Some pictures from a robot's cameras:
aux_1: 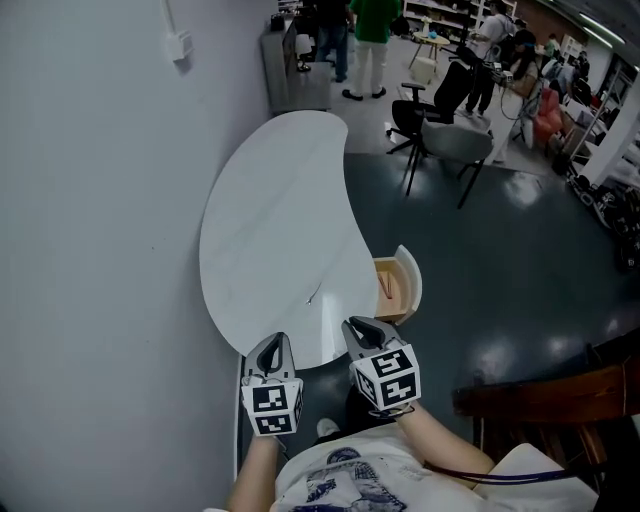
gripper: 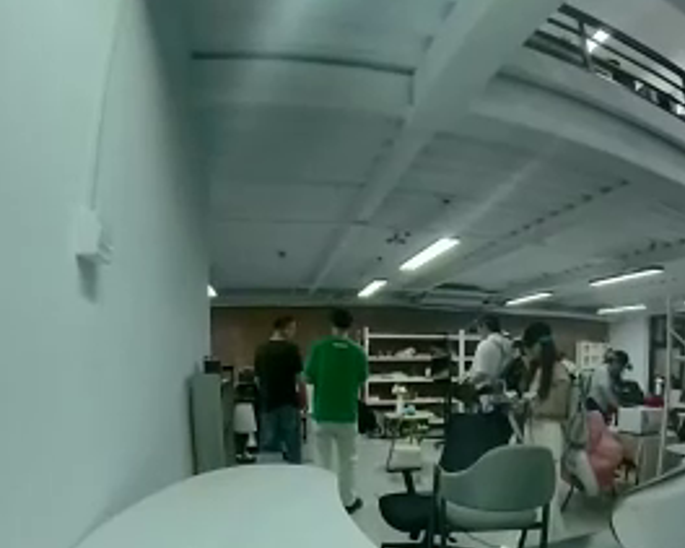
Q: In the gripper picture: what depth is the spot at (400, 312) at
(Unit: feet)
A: 16.5
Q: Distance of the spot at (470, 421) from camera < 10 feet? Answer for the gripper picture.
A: Yes
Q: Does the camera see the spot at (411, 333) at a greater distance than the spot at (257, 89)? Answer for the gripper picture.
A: Yes
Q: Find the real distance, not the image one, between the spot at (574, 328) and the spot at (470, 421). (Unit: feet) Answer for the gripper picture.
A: 12.9
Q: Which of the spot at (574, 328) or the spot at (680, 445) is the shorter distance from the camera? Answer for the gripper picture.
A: spot at (680, 445)
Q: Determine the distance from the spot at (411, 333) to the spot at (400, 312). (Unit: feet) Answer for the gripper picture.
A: 1.0
